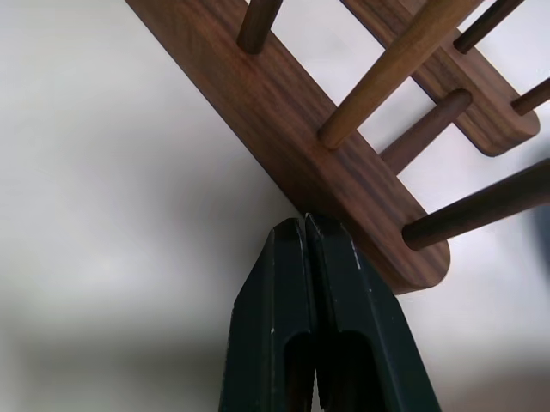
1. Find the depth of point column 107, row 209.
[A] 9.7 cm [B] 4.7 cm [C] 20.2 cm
A
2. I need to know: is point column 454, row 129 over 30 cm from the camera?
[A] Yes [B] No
B
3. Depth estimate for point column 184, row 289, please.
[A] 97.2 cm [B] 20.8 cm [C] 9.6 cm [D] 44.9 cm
C
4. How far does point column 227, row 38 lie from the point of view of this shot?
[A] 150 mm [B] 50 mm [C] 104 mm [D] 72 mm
C
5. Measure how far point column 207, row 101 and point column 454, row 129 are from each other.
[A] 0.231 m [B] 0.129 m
B
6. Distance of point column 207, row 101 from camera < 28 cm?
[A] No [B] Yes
B
